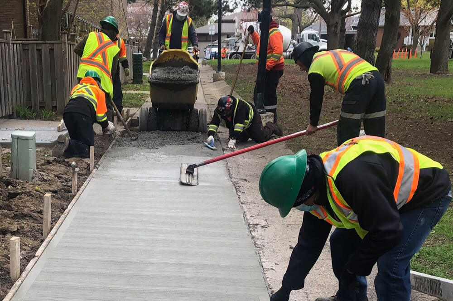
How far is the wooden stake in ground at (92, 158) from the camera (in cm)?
588.3
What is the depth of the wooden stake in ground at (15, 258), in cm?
335.2
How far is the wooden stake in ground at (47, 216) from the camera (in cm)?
400.4
